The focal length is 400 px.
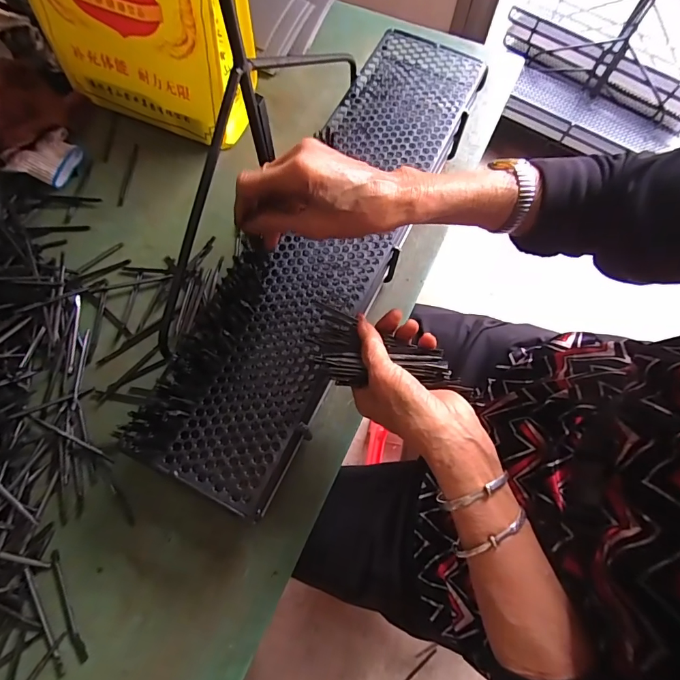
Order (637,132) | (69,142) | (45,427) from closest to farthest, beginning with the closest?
(45,427) < (69,142) < (637,132)

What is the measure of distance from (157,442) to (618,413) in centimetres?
37.3

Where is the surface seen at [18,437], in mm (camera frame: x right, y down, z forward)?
(-351, 107, 435)

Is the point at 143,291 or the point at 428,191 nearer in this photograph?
the point at 428,191

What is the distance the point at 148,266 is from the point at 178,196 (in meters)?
0.114

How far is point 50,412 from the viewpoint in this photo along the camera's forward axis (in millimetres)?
453

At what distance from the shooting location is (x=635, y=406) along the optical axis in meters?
0.276

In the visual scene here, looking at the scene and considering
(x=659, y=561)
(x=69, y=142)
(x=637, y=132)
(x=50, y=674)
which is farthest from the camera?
(x=637, y=132)

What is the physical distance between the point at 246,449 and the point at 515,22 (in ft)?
5.185

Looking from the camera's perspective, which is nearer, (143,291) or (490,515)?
(490,515)

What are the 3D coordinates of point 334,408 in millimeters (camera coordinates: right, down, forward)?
(-6, 77, 452)

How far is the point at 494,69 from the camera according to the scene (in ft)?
2.061

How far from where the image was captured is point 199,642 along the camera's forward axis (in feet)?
1.264

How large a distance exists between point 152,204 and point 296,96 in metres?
0.272

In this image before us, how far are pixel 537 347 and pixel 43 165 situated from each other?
0.692m

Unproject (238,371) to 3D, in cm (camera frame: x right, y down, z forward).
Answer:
(-9.9, 3.0, 38.9)

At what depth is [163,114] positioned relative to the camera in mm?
566

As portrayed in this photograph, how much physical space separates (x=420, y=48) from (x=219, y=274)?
39.7 centimetres

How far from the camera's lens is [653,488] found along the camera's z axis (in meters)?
0.239

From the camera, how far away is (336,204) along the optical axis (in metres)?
0.293

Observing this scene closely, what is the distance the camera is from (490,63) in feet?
2.078

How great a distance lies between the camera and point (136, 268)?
1.699 ft
